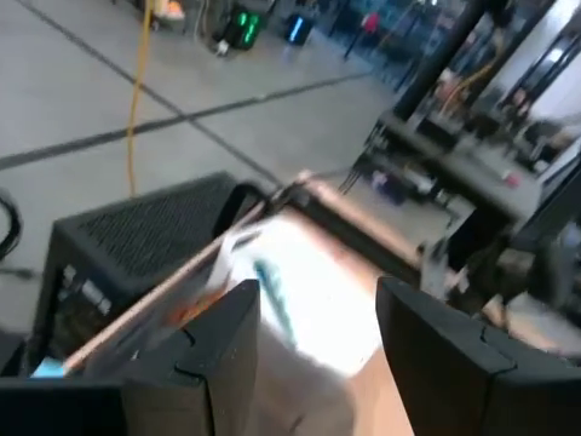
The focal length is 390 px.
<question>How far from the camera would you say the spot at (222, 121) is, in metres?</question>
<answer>Looks like 2.959 metres.</answer>
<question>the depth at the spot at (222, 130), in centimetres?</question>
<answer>I'd estimate 284.8 centimetres.</answer>
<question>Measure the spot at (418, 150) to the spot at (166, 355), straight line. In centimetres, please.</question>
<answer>Looks like 104.6 centimetres.</answer>
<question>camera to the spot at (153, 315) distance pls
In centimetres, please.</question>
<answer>About 28.3 centimetres from the camera.</answer>
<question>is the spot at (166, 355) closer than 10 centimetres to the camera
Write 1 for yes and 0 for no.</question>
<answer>1</answer>
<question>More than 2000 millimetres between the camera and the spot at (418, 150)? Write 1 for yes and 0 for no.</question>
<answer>0</answer>
